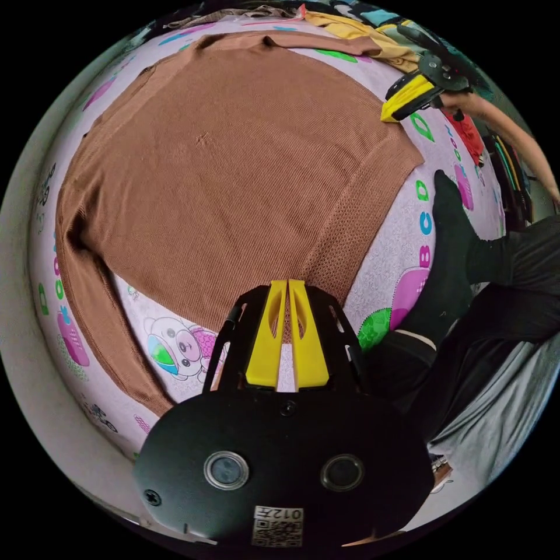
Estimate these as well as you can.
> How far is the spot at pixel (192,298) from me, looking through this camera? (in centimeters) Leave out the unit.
18.5
